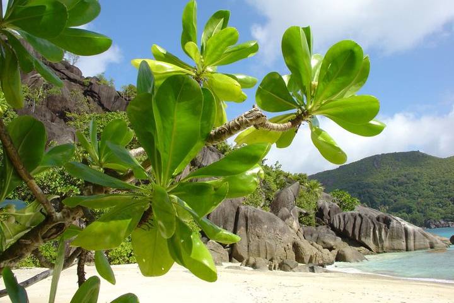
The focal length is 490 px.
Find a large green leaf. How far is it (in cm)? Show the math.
Position in the image: (177, 121)
Edges: (164, 183), (182, 76)
Size in pixels = √((182 − 164)² + (183 − 76)²) = 109 px
True size ≈ 15.0 cm
Depth = focal length × true size / size in pixels = 490 × 15.0 / 109 = 67.4 cm
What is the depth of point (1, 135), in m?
0.678
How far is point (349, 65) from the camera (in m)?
0.711
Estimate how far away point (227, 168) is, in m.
0.685
